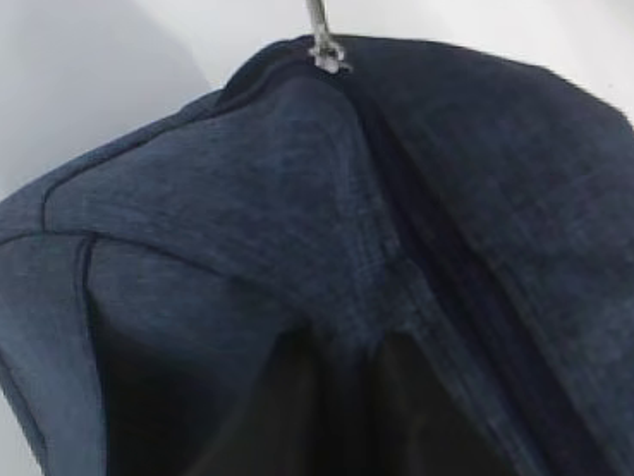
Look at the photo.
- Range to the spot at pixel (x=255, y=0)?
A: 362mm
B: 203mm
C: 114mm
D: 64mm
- A: 362mm
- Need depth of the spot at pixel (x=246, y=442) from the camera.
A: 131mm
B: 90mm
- B: 90mm
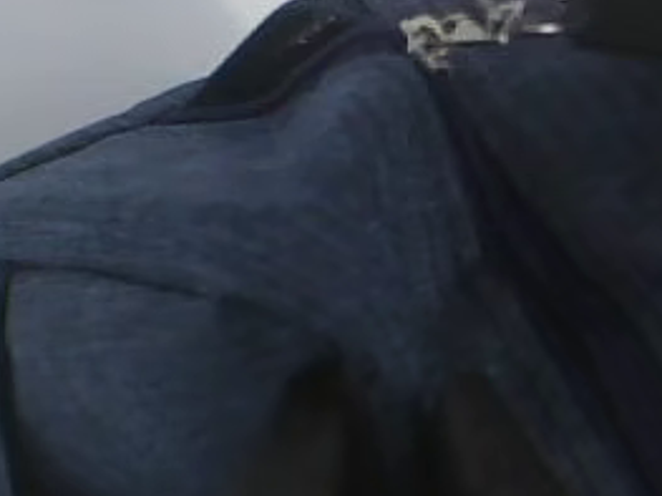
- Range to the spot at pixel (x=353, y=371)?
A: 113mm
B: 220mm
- A: 113mm
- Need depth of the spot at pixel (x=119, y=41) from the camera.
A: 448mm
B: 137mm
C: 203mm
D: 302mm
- D: 302mm
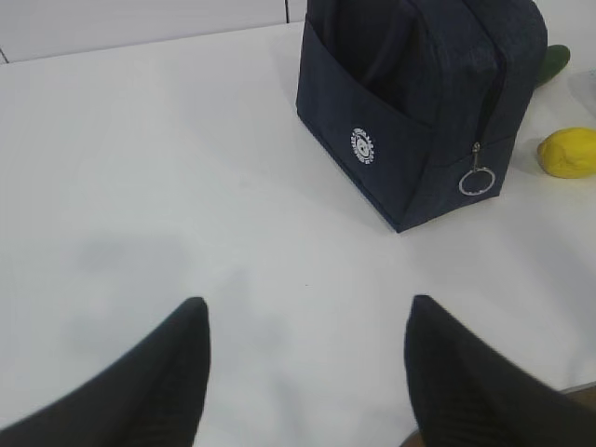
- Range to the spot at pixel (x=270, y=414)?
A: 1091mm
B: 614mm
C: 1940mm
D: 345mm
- D: 345mm
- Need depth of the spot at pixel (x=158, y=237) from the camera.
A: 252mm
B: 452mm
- B: 452mm
